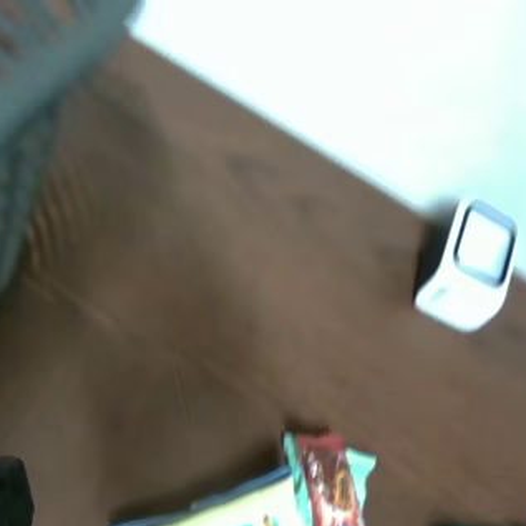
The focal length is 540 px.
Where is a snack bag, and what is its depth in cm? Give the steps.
Pixel: (321, 453)
Opposite edges: (313, 523), (361, 510)
Size in pixels = sqrt((361 - 313)**2 + (523 - 510)**2) = 50 px
Physical size ~ 4.0 cm
Distance = focal length * physical size / size in pixels = 540 * 4.0 / 50 = 43.2 cm
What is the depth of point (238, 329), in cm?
50.1
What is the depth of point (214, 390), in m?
0.46
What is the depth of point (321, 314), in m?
0.55
